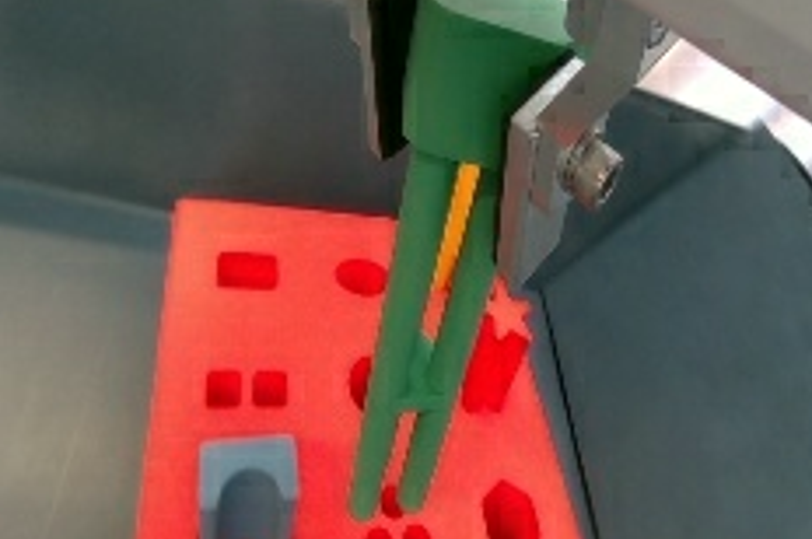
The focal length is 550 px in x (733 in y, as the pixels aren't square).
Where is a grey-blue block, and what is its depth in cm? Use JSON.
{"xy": [250, 484], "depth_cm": 23.0}
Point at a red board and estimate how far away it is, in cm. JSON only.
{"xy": [264, 330], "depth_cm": 32.6}
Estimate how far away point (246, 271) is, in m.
0.362
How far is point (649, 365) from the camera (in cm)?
40.6
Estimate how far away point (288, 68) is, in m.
0.394
